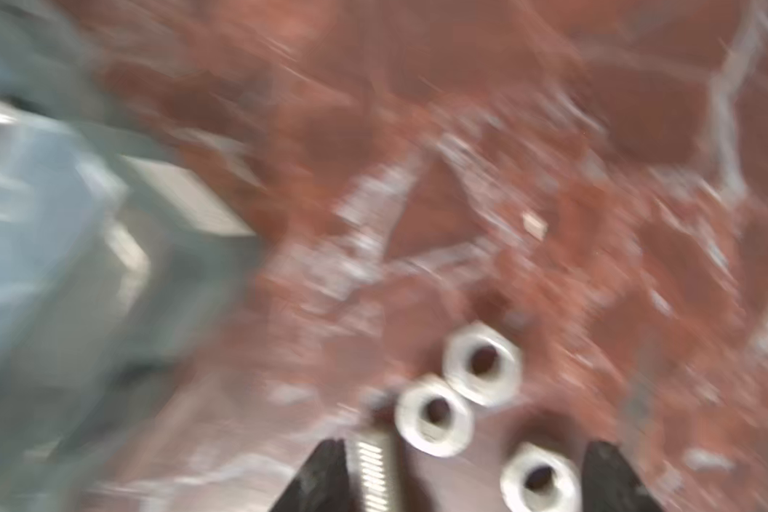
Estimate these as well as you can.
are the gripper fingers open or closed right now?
They're open, with a gap between the two dark tips.
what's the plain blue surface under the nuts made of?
It isn't plain blue, it's reddish-brown with pale veins.
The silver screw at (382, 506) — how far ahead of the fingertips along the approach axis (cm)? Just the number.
4.5
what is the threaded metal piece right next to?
It's next to the left dark gripper fingertip, at the bottom of the view.
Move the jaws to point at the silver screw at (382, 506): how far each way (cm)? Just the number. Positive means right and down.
(-2.5, 8.4)
